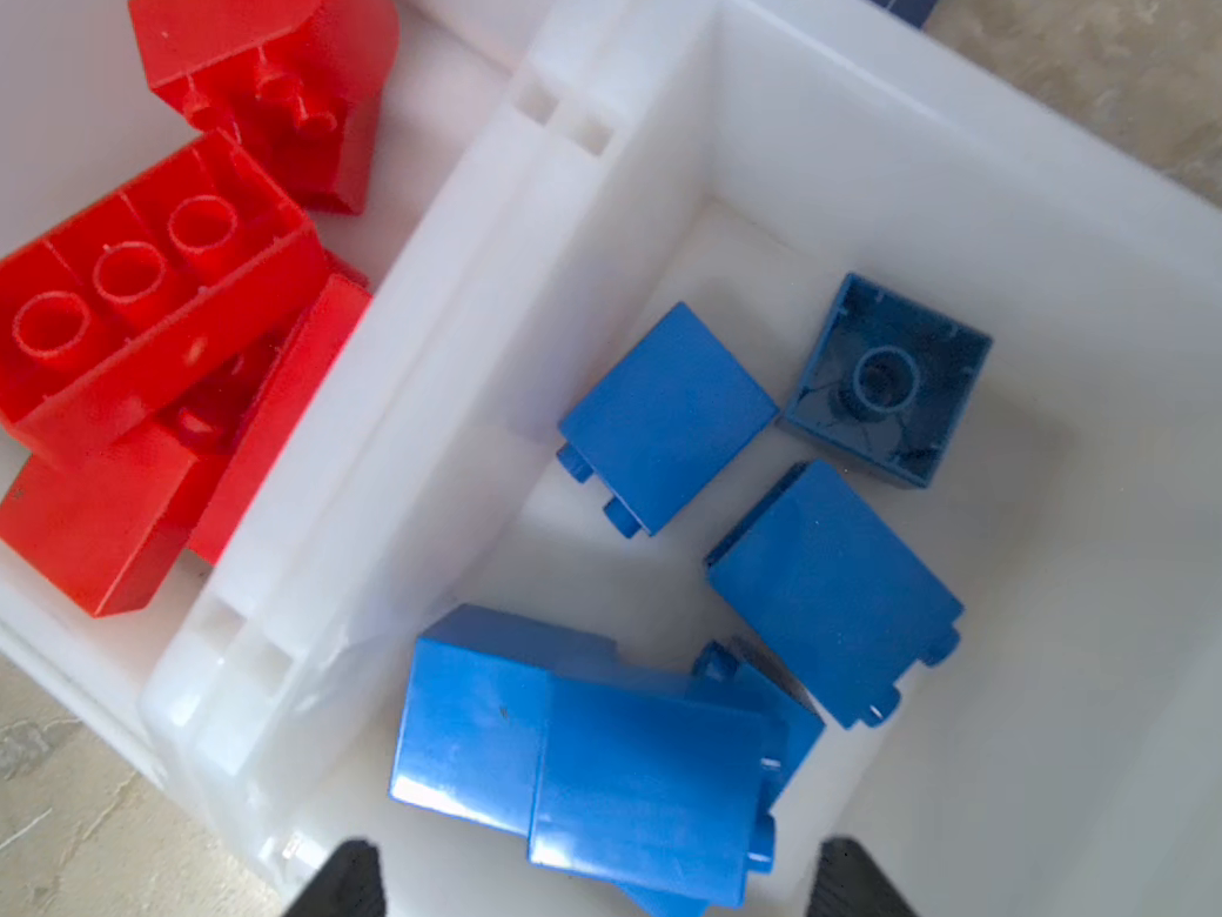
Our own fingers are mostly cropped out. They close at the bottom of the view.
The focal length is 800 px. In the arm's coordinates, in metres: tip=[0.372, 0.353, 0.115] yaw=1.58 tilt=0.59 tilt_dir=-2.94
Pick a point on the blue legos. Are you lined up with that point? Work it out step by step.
Blue legos: pixel (644, 776)
Spot straight below the gripper: (623, 779)
Offset right in the image: about 0.004 m
Offset up in the image: about 0.001 m
Image right, in the arm's axes = (cos(yaw), sin(yaw)) = (cos(1.58), sin(1.58)) = (-0.009, 1.000)
Image up, in the arm's axes = (-sin(yaw), cos(yaw)) = (-1.000, -0.009)
Move = offset right * image right + offset up * image up = 0.004 * (-0.009, 1.000) + 0.001 * (-1.000, -0.009) = (-0.001, 0.004) m
Goal = tip + move = (0.372, 0.353) + (-0.001, 0.004) = (0.371, 0.357) m
Distance to move = sqrt((-0.001)^2 + 0.004^2) = 0.004 m
Lined up (within 0.02 m)? 0.004 < 0.02, so yes
